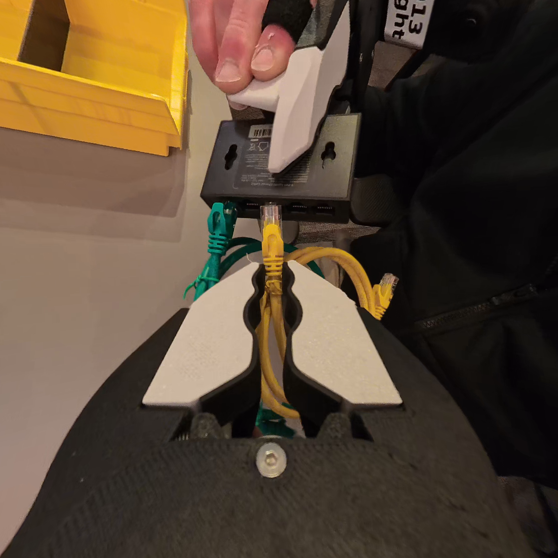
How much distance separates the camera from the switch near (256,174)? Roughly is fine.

Roughly 14 centimeters.

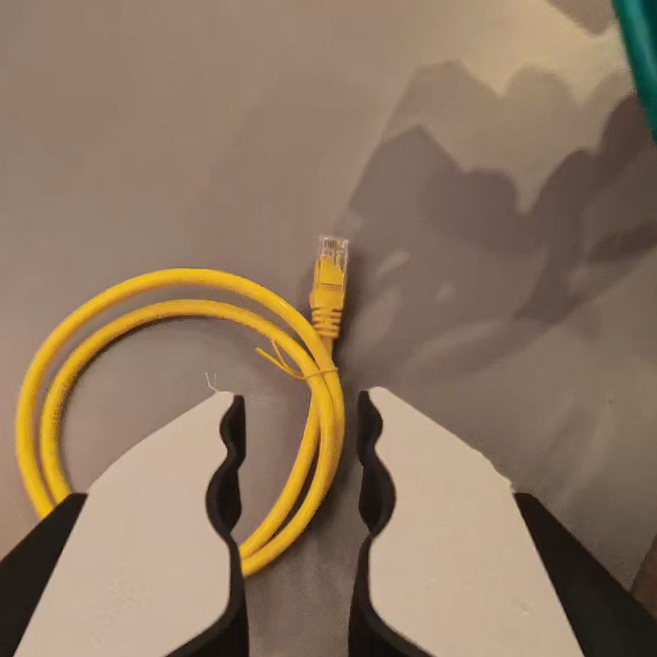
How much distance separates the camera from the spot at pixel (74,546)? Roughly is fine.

Roughly 7 centimeters.

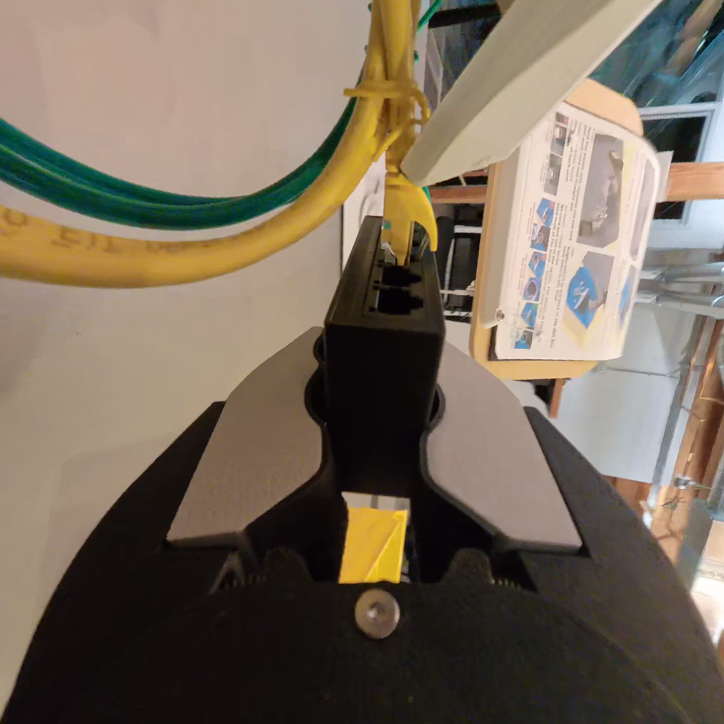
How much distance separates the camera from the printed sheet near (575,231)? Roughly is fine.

Roughly 43 centimeters.

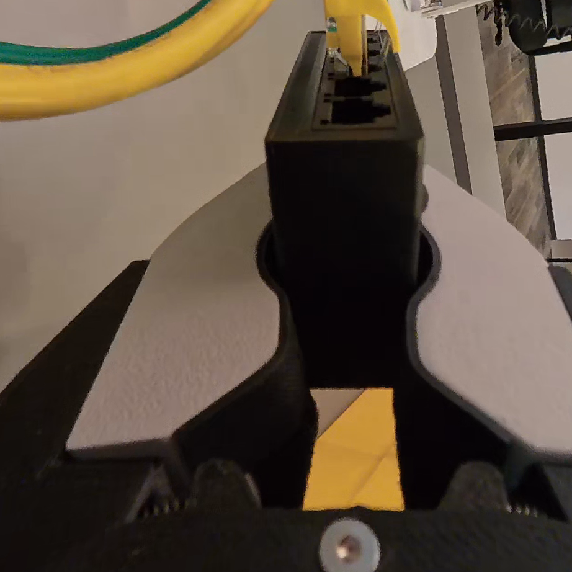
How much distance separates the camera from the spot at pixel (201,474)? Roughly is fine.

Roughly 6 centimeters.

